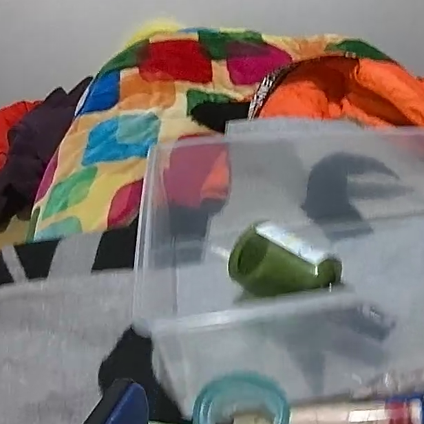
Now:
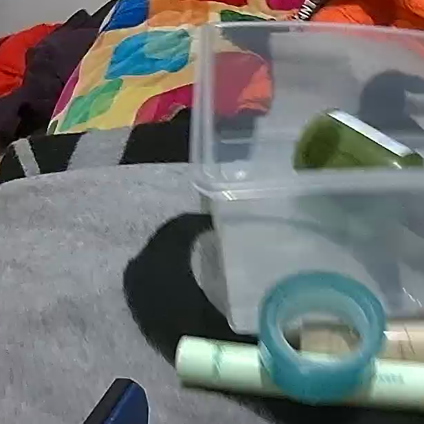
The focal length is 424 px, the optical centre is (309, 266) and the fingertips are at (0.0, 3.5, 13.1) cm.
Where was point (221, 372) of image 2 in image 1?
out of view
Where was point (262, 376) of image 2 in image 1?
out of view
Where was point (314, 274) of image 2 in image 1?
[237, 377]
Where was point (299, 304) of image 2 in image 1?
[229, 398]
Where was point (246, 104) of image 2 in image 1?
[206, 193]
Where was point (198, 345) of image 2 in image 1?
out of view
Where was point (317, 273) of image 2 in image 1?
[239, 376]
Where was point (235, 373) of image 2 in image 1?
out of view
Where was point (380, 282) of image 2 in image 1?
[305, 371]
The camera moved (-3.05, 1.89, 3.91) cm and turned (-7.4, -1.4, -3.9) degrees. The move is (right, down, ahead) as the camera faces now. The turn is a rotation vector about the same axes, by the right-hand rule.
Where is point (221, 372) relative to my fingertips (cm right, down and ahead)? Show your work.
In image 1: out of view, so can't triangulate
Depth by eye ~ 13.6 cm
Right of the camera = (x - centre x) * depth / focal length = (221 - 309) * 13.6 / 424 = -2.8 cm
Down from the camera = (y - centre y) * depth / focal length = (372 - 266) * 13.6 / 424 = 3.4 cm
Offset = (right, down, depth) - fingertips = (-2.8, 3.4, 13.6) - (0.0, 3.5, 13.1) = (-2.8, -0.1, 0.5) cm
Between the fingers? maybe
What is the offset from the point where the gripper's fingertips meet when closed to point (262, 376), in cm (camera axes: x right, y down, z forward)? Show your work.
In image 1: out of view, so can't triangulate
Depth by eye ~ 13.6 cm
Right of the camera = (x - centre x) * depth / focal length = (262 - 309) * 13.6 / 424 = -1.5 cm
Down from the camera = (y - centre y) * depth / focal length = (376 - 266) * 13.6 / 424 = 3.5 cm
Offset = (right, down, depth) - fingertips = (-1.5, 3.5, 13.6) - (0.0, 3.5, 13.1) = (-1.5, 0.0, 0.5) cm
Between the fingers? maybe
